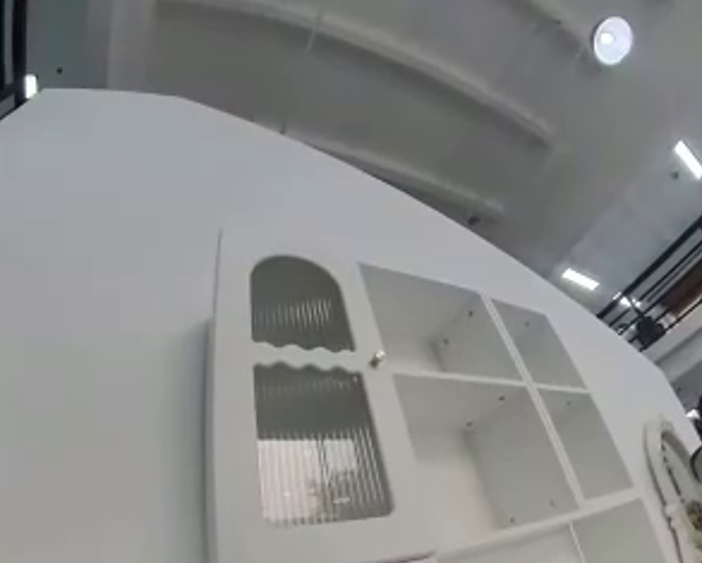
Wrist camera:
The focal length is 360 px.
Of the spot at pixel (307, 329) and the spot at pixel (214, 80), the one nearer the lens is the spot at pixel (307, 329).
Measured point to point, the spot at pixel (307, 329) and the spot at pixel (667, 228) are 6685 mm apart.
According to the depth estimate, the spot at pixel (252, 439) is 427 mm from the camera.
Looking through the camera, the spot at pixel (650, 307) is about 4138 mm away.
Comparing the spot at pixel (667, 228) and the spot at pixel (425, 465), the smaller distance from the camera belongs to the spot at pixel (425, 465).
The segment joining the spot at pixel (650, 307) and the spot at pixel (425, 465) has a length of 5117 mm.
